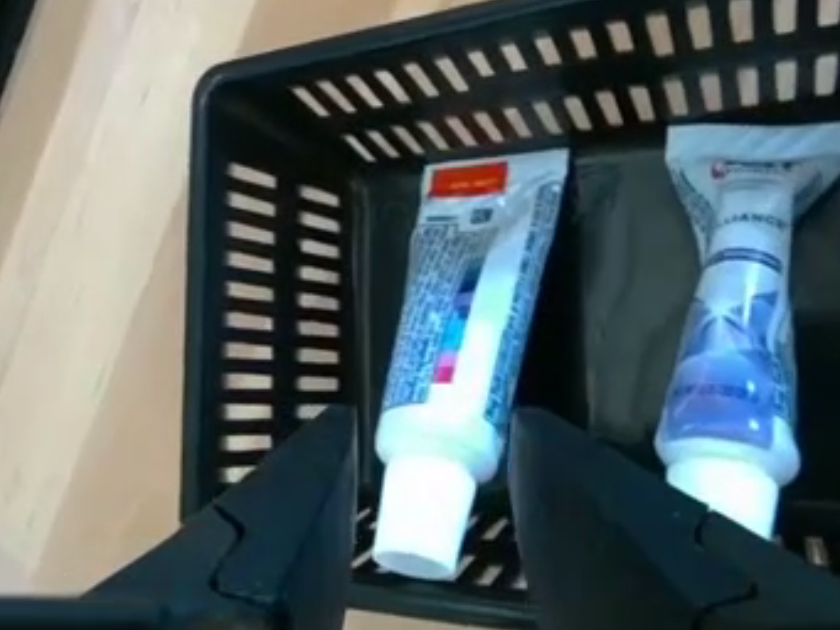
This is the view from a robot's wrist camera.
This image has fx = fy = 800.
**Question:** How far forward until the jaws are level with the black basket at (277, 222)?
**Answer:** Approx. 9.0 cm

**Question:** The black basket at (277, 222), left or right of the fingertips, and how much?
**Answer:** Left by 3.0 cm

